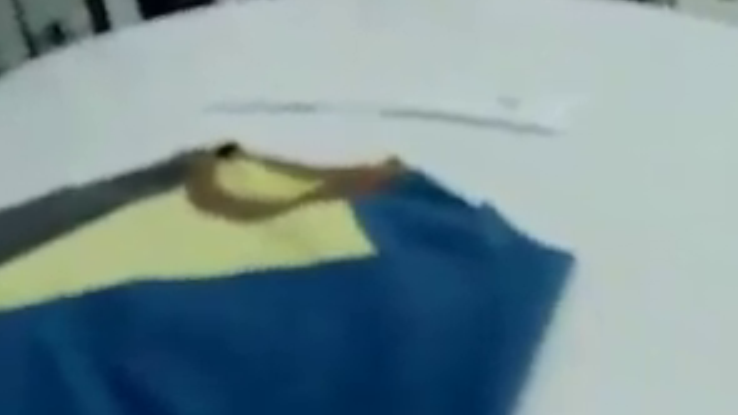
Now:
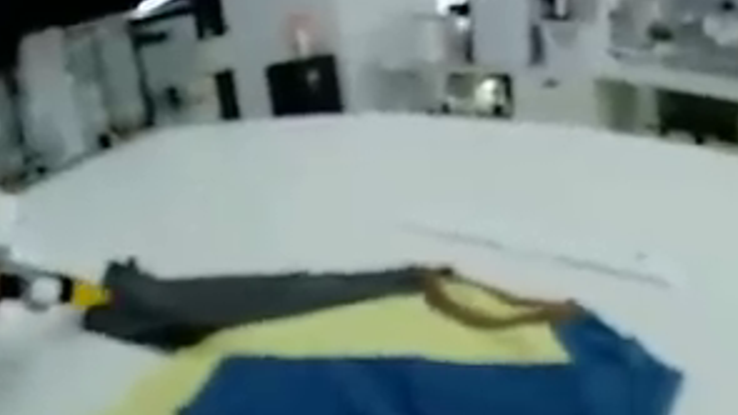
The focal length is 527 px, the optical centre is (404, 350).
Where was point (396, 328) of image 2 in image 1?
[139, 242]
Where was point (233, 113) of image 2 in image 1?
[103, 32]
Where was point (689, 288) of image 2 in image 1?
[580, 134]
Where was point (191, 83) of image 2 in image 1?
[72, 16]
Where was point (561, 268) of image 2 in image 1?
[398, 122]
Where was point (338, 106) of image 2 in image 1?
[205, 3]
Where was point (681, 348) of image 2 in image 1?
[563, 217]
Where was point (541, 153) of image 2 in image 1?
[401, 11]
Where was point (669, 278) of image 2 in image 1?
[550, 123]
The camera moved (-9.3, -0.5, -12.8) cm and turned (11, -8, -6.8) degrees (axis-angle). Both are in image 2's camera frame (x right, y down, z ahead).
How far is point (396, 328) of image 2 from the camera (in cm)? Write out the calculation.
Match in image 1: (139, 242)
Lens distortion: too large to triangulate
Depth by eye ≈ 40.3 cm
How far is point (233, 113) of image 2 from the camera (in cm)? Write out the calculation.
Match in image 1: (103, 32)
Lens distortion: too large to triangulate
Depth by eye ≈ 308.3 cm
